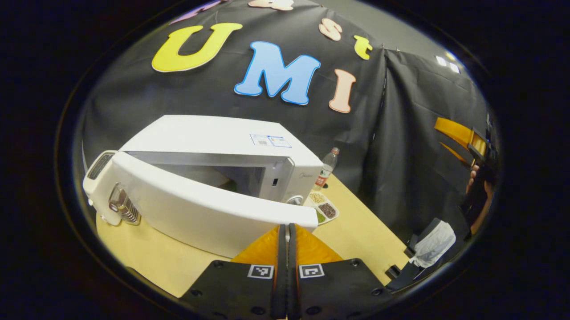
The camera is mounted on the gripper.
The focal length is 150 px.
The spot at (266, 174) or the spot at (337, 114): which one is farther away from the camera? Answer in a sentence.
The spot at (337, 114) is more distant.
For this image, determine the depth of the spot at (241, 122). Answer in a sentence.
I'd estimate 403 millimetres.
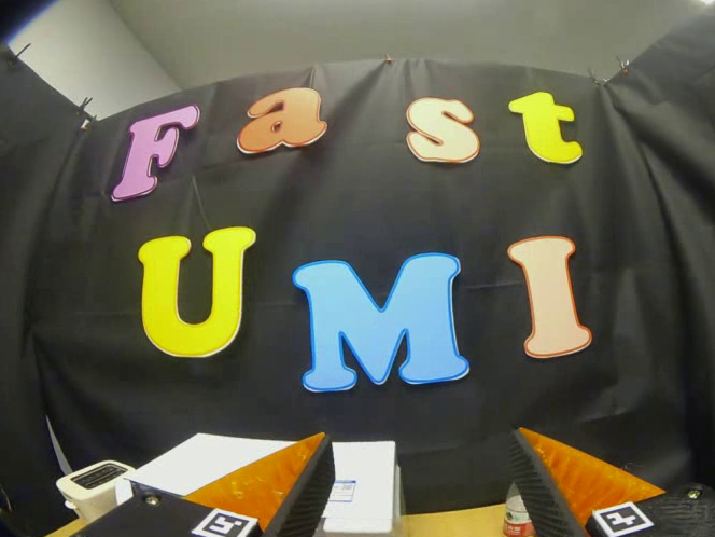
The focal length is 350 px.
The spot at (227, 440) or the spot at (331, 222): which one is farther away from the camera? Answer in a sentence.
The spot at (331, 222) is more distant.
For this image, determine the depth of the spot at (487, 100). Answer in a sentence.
I'd estimate 789 millimetres.
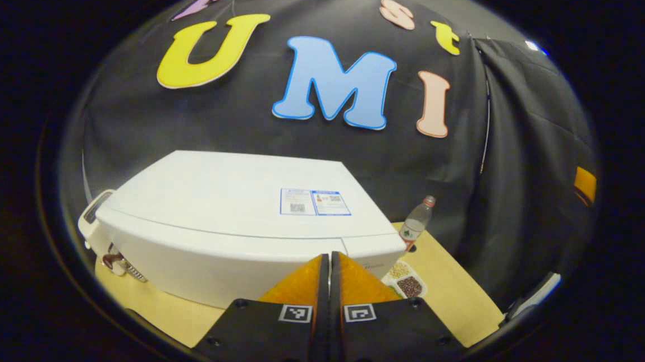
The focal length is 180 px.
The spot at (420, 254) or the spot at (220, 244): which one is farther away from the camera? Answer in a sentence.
The spot at (420, 254) is more distant.
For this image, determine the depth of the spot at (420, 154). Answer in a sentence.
I'd estimate 590 millimetres.
